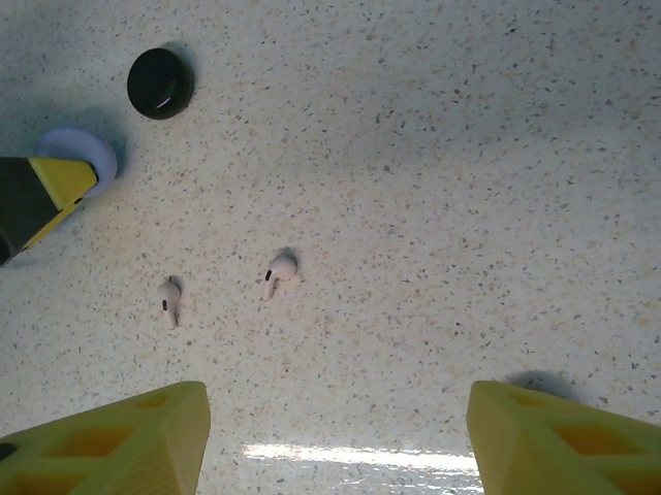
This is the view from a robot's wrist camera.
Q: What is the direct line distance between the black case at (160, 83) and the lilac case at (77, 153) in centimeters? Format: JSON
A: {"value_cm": 7.8}
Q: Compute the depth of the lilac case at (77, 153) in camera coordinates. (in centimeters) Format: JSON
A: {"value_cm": 28.4}
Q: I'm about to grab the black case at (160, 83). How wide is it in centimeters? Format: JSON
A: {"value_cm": 4.8}
